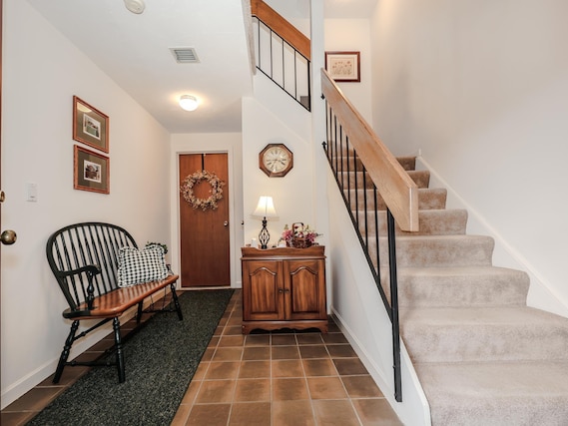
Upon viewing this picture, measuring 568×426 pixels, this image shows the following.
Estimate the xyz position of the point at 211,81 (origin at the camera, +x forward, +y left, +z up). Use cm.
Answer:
(287, 74, 133)

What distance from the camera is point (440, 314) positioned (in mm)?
1595

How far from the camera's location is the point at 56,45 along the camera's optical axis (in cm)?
198

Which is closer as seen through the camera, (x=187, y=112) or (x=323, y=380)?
(x=323, y=380)

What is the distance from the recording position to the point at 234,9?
1.91 m

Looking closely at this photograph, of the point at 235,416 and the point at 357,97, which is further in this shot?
the point at 357,97

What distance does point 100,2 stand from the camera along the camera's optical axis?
5.81 feet

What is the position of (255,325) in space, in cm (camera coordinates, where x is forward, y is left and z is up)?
(245, 25, -97)

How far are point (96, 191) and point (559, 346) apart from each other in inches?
129

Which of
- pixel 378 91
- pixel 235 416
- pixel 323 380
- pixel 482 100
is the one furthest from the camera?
pixel 378 91

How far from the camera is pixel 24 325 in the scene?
5.43ft

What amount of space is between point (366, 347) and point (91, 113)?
283 centimetres

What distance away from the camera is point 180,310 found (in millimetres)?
2857

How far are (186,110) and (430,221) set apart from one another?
9.56 feet

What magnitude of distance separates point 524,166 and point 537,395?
4.16 ft

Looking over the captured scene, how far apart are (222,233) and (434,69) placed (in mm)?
3306

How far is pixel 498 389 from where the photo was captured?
1232mm

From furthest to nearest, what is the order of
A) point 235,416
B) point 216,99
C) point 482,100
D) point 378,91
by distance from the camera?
1. point 378,91
2. point 216,99
3. point 482,100
4. point 235,416

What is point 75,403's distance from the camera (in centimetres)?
151

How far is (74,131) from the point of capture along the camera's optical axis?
2149 millimetres

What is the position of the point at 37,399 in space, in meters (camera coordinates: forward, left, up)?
(1.56, 1.39, -1.05)

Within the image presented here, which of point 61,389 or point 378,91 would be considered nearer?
point 61,389

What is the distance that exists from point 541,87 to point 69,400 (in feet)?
10.4
